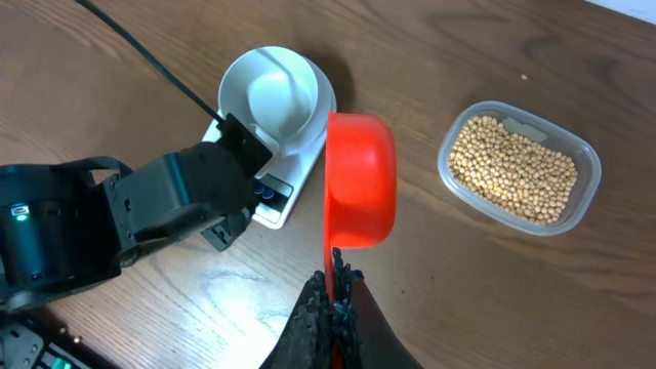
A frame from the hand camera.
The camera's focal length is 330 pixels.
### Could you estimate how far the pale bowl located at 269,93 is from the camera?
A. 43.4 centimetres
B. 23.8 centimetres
A

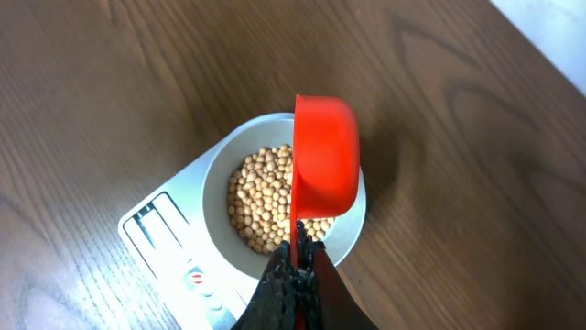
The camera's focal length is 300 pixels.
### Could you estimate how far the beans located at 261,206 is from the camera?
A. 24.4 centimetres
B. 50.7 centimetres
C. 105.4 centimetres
A

